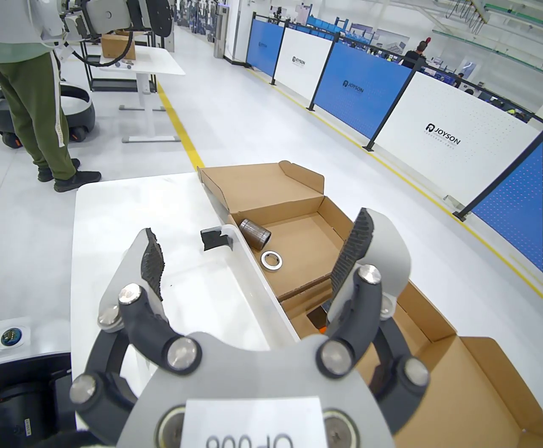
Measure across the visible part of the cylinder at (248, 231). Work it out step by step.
Physical size ≈ 7.4 cm
Endpoints: (239, 226), (267, 242)
Apparent size = √((267 - 239)² + (242 - 226)²) = 32 px
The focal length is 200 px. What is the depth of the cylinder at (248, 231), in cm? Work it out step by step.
Distance = focal length · physical size / apparent size = 200 · 7.4 / 32 = 46.2 cm
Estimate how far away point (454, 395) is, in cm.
29.7
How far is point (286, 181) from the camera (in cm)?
68.4
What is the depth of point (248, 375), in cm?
5.4
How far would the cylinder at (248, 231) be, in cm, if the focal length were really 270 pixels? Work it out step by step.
Distance = focal length · physical size / apparent size = 270 · 7.4 / 32 = 62.4 cm
